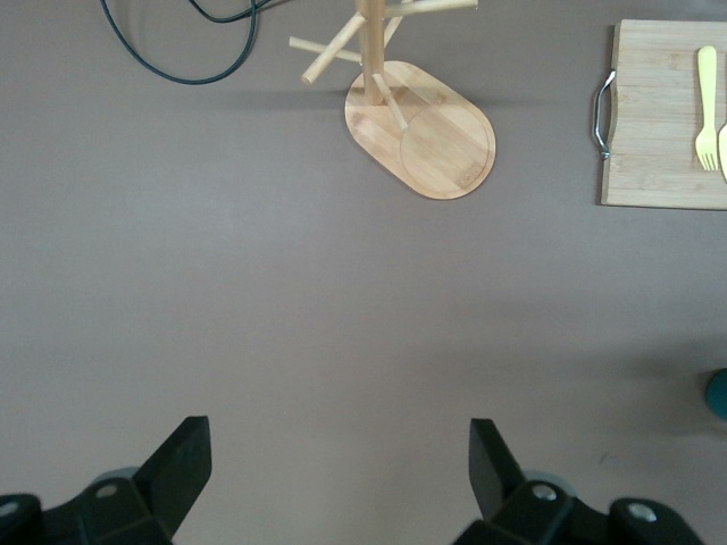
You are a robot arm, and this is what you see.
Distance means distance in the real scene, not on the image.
* **straight-line distance the point at (508, 254) to the point at (324, 499):** 0.439 m
* **straight-line distance the point at (230, 48) to the point at (696, 325):** 0.751 m
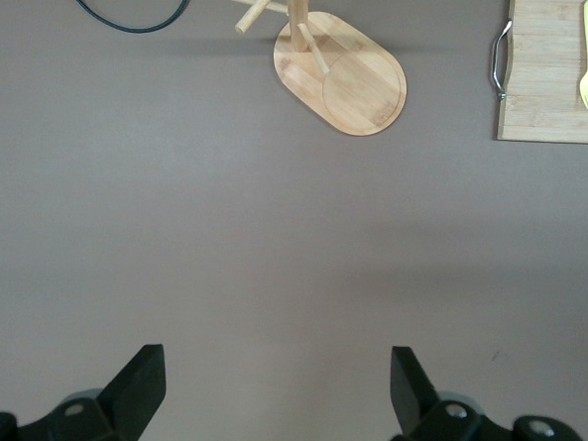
* **straight-line distance the point at (101, 386) to the point at (413, 67):** 0.737 m
* **straight-line distance the point at (416, 243) to the point at (26, 140):** 0.647 m
